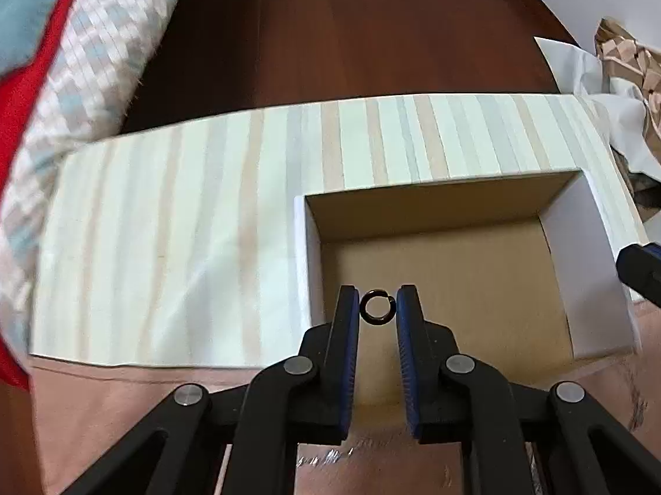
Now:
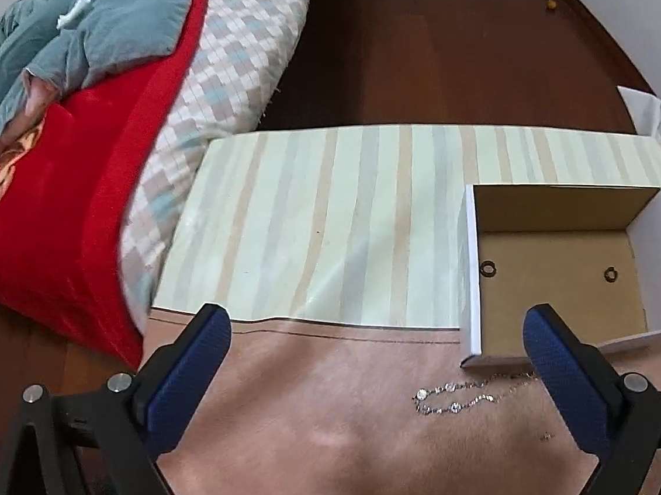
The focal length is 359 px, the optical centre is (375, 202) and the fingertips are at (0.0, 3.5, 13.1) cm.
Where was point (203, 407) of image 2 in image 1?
[84, 465]
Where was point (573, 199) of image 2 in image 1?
[463, 194]
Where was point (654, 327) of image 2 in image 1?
[580, 340]
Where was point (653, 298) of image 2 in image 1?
[575, 300]
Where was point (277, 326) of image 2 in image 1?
[129, 374]
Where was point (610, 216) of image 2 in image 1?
[516, 204]
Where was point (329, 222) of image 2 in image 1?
[172, 243]
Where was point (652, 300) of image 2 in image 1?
[575, 302]
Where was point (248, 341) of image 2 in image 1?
[107, 390]
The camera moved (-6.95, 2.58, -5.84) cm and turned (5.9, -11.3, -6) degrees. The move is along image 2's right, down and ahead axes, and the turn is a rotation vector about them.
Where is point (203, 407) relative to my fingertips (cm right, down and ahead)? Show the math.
Match in image 1: (84, 465)
Lens distortion: too large to triangulate
Depth by eye ~ 23.5 cm
Right of the camera ~ -14.1 cm
Down from the camera ~ 16.8 cm
Offset = (right, down, depth) - fingertips = (-14.1, 16.8, 23.5) - (0.0, 3.5, 13.1) = (-14.1, 13.3, 10.4) cm
Would closing now pinch that exact spot? no
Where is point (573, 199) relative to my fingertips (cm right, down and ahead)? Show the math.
Match in image 1: (463, 194)
Lens distortion: large, but it has little effect on this depth
With the camera's turn undone = (463, 194) rotated by (-5.9, 11.3, 6) degrees = (542, 246)
Shift in y = 246 - 199 = 47 px
Pixels from centre = 246 - 202 = 44 px
Depth = (focal length * move down - pixels from centre * move ahead) / shift = (359 * 2.58 - 44 * (-5.84)) / 47 = (926.22 - (-256.96)) / 47 = 1183.18 / 47 = 25.2 cm
Right of the camera ~ 15.7 cm
Down from the camera ~ -0.2 cm
Offset = (right, down, depth) - fingertips = (15.7, -0.2, 25.2) - (0.0, 3.5, 13.1) = (15.7, -3.7, 12.1) cm
Would closing now pinch that exact spot? no
